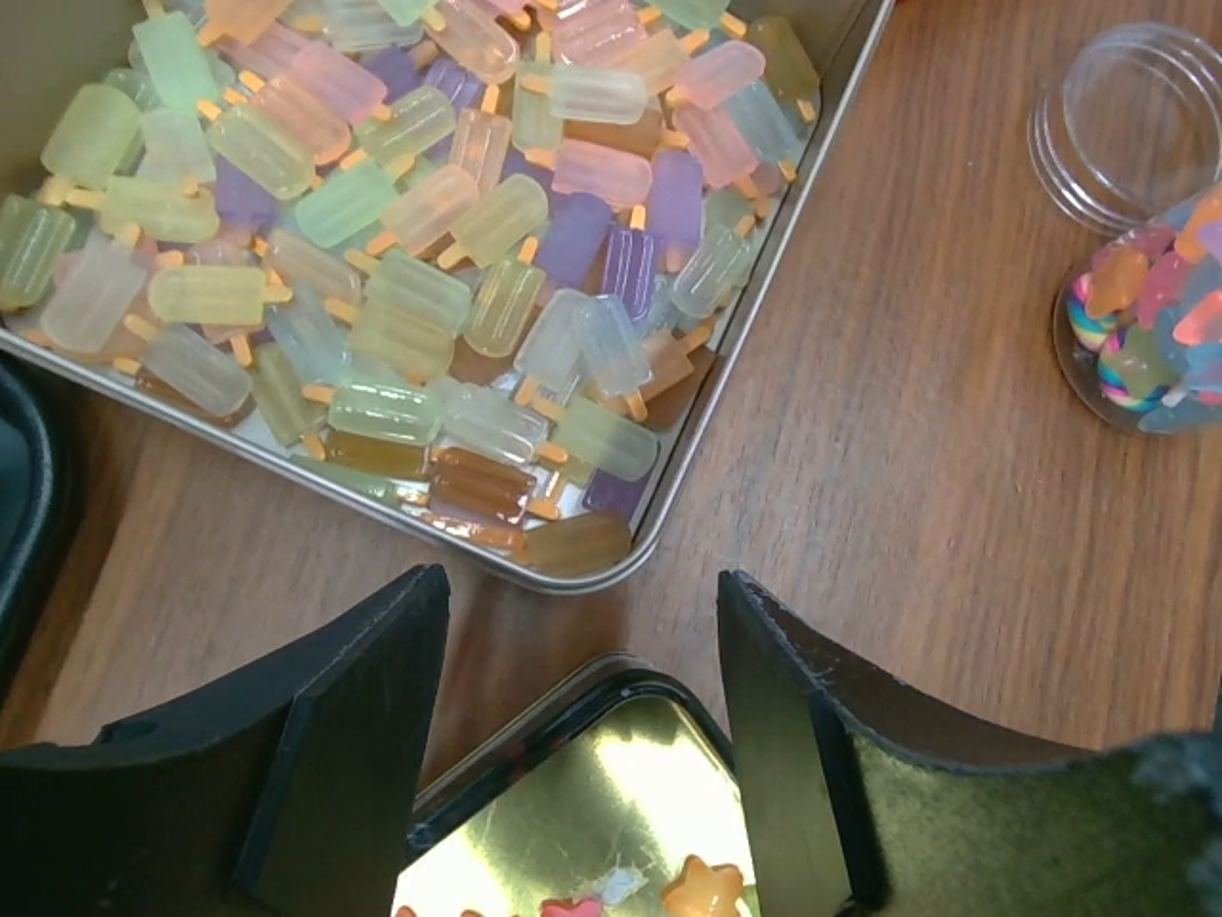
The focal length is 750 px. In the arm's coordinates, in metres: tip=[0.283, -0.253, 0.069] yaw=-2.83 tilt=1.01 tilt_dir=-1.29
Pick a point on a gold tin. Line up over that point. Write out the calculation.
Gold tin: pixel (592, 784)
Going straight down, the gripper lands at: (579, 588)
Offset right in the image ≈ 0.004 m
Offset up in the image ≈ -0.051 m
Image right, in the arm's axes = (cos(yaw), sin(yaw)) = (cos(-2.83), sin(-2.83)) = (-0.952, -0.307)
Image up, in the arm's axes = (-sin(yaw), cos(yaw)) = (0.307, -0.952)
Move = offset right × image right + offset up × image up = 0.004 × (-0.952, -0.307) + (-0.051) × (0.307, -0.952) = (-0.019, 0.047) m
Target = tip + move = (0.283, -0.253) + (-0.019, 0.047) = (0.264, -0.206) m
Distance to move = √((-0.019)² + 0.047²) = 0.051 m
Lined up to begin with (within 0.02 m)? 0.051 ≥ 0.02, so no
